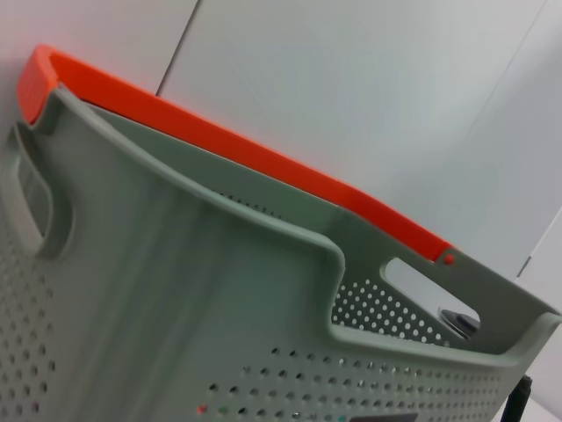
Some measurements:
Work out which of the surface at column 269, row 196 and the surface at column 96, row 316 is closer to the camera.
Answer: From the camera's viewpoint, the closer of the surface at column 269, row 196 and the surface at column 96, row 316 is the surface at column 96, row 316.
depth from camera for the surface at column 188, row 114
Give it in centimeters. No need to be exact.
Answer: The surface at column 188, row 114 appears at a camera distance of 42 centimeters.
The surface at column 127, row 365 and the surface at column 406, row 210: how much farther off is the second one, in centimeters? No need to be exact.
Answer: From the camera, the surface at column 406, row 210 is more distant than the surface at column 127, row 365 by 46 centimeters.
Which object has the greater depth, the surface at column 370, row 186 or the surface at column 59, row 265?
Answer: When the surface at column 370, row 186 and the surface at column 59, row 265 are compared by camera distance, the farther is the surface at column 370, row 186.
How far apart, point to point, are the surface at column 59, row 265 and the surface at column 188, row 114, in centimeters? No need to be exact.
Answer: distance from the surface at column 59, row 265 to the surface at column 188, row 114 is roughly 22 centimeters
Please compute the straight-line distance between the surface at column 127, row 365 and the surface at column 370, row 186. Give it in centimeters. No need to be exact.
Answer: The segment joining the surface at column 127, row 365 and the surface at column 370, row 186 has a length of 44 centimeters.
